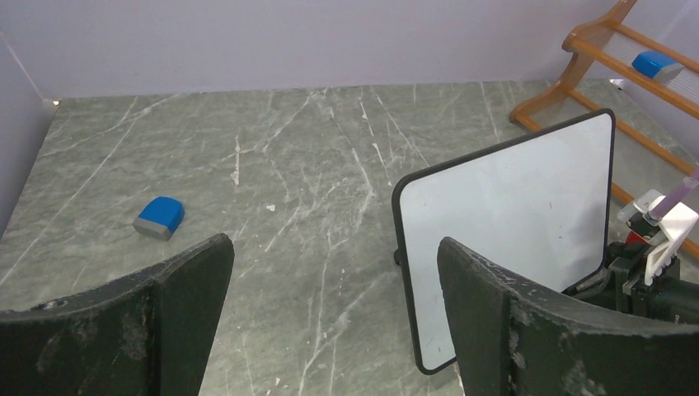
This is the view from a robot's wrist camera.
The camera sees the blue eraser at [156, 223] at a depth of 438 mm.
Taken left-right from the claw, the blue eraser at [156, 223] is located 234 mm to the left.
